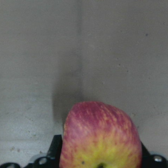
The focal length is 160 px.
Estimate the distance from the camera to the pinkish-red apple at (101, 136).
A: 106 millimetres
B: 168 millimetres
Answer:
A
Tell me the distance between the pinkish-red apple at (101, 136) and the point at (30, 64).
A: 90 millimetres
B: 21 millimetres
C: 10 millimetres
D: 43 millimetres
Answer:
A
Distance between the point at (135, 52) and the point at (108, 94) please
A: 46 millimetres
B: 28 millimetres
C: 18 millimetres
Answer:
A
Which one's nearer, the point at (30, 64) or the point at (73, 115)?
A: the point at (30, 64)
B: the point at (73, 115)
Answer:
B
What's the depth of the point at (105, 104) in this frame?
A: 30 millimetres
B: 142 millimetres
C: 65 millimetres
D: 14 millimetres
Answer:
B
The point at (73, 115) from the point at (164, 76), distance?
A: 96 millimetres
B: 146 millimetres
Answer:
A
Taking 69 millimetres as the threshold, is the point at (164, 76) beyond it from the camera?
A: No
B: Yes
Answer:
B
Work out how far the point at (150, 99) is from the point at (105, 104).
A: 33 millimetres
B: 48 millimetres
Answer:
B
